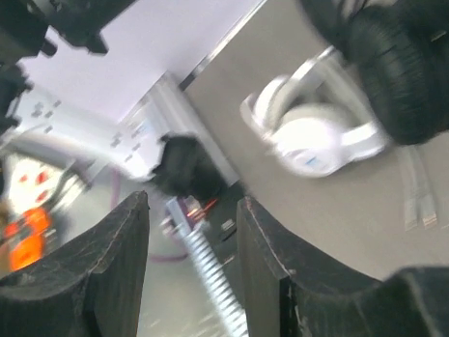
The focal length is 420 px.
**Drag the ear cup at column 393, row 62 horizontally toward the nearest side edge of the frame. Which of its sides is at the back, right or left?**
left

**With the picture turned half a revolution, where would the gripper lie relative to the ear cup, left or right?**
right

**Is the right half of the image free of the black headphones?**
no

